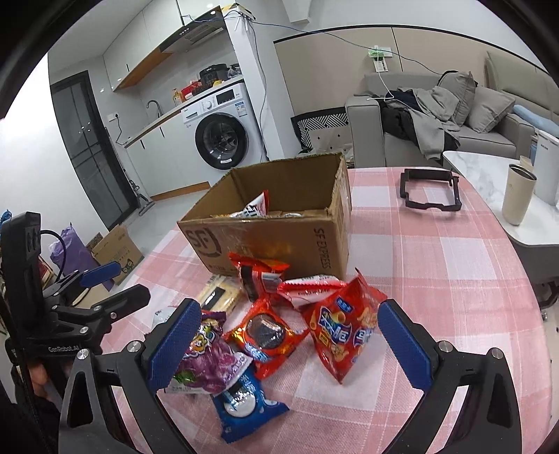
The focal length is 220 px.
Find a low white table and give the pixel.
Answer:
(496, 175)

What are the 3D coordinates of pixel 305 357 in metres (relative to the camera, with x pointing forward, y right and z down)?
(0.201, 0.017, 0.121)

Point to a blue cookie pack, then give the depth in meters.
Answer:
[245, 405], 0.145 meters

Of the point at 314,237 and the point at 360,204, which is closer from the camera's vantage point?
the point at 314,237

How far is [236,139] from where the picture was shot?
1.66 meters

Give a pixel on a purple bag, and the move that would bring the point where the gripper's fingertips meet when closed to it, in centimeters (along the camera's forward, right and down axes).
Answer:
(206, 363), offset (3.8, -7.8, 7.8)

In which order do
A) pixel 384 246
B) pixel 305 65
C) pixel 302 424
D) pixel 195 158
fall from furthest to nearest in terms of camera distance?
1. pixel 195 158
2. pixel 305 65
3. pixel 384 246
4. pixel 302 424

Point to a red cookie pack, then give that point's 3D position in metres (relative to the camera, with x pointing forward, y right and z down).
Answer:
(267, 332), at (0.203, -0.022, 0.092)

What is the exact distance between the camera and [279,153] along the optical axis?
5.590 ft

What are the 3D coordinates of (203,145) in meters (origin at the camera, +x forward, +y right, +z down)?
(1.680, -0.771, -0.868)

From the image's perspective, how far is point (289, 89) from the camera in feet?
5.62

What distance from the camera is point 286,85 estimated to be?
1.69 metres

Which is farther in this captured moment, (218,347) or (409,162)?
(409,162)

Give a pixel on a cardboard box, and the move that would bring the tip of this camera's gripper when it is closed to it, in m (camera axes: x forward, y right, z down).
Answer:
(280,241), offset (0.095, -0.011, -0.037)

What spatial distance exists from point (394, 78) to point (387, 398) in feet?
6.81

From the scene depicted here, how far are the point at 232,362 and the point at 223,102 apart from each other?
1806mm

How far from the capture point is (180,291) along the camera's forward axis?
32.4 cm

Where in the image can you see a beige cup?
[519,199]

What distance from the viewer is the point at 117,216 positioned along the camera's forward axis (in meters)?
2.14

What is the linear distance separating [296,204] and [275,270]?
19.2cm

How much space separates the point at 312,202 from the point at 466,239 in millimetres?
273

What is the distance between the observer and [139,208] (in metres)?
2.43

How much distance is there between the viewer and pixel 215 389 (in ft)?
0.51
